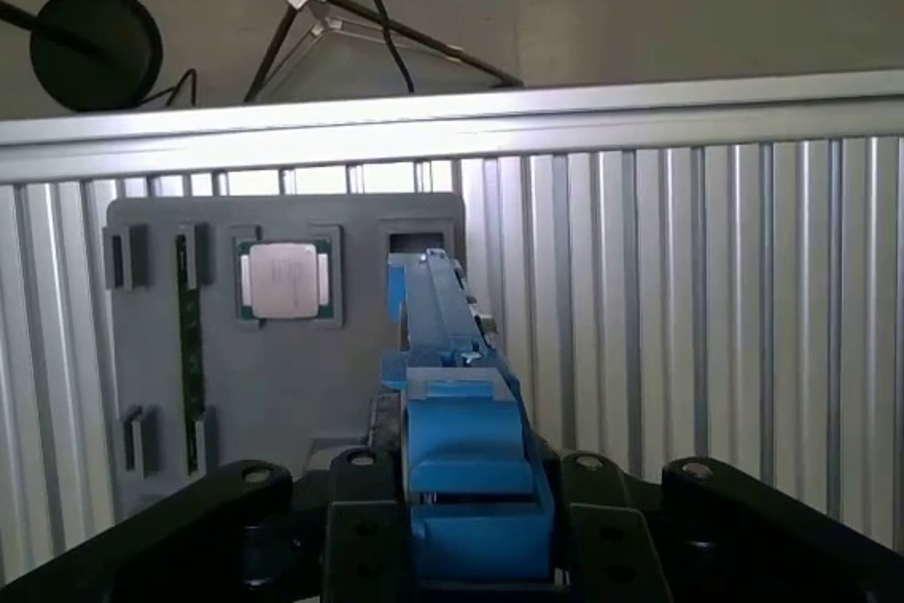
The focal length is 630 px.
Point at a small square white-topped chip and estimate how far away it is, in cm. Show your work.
Location: (284, 268)
Opposite edges: (284, 244), (284, 319)
Size in pixels = 319 - 244 = 75 px
Physical size ≈ 4.2 cm
Distance from the camera = focal length * physical size / size in pixels = 630 * 4.2 / 75 = 35.3 cm
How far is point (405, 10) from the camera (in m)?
1.139
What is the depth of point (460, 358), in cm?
13.1
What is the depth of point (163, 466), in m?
0.372
